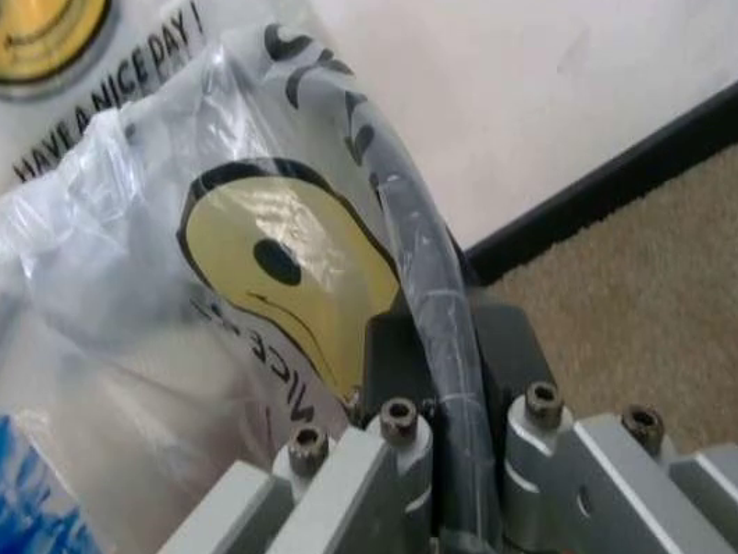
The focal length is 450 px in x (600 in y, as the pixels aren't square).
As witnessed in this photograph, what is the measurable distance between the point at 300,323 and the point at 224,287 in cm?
3.1

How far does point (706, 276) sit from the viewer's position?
1.328 feet

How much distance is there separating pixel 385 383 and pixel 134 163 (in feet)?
0.383

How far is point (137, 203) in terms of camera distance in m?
0.165

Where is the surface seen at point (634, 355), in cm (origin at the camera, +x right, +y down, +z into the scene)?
(24.6, 5.5, 40.9)

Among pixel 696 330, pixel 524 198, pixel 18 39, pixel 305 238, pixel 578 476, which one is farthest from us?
pixel 524 198

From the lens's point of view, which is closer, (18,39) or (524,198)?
(18,39)

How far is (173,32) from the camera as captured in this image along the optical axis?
337 mm

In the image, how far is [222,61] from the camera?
0.457ft

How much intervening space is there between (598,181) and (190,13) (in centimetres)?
39.3

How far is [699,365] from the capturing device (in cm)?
37.7

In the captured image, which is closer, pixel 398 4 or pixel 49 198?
pixel 49 198

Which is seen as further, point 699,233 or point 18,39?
point 699,233

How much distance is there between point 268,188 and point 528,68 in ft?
1.071

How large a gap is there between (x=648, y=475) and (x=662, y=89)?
45.0 centimetres

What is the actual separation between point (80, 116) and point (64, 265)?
9.34 inches

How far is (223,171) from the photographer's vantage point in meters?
0.151

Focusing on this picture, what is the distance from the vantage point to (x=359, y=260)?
0.144 metres

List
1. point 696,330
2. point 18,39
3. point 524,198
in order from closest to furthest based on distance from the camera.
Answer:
point 18,39
point 696,330
point 524,198

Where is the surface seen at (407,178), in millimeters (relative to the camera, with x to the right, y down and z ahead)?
(9, -17, 108)

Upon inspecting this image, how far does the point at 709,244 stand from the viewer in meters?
0.416

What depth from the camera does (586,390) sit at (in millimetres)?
418

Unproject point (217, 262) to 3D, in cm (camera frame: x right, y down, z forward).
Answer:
(-5.5, -0.4, 16.6)
